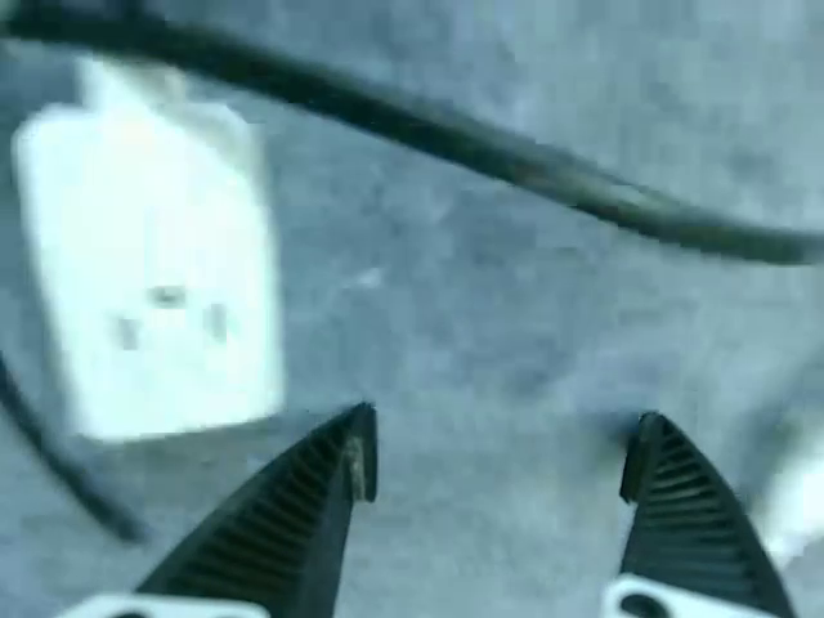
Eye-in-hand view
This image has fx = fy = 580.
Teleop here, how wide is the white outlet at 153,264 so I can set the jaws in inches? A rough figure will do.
2 inches
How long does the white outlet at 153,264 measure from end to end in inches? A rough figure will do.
3 inches
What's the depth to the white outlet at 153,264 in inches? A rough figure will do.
4 inches
